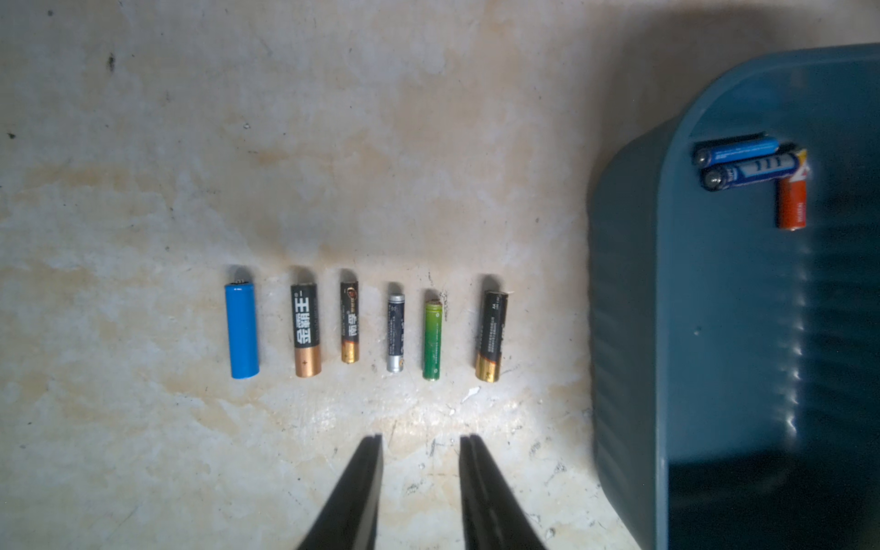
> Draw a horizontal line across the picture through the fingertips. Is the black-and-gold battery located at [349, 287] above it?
Yes.
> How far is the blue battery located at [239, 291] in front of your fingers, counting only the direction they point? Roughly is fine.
8 cm.
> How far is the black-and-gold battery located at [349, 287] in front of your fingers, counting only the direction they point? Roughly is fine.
9 cm.
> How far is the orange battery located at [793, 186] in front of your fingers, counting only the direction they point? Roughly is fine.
12 cm.
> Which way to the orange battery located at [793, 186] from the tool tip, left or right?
Right.
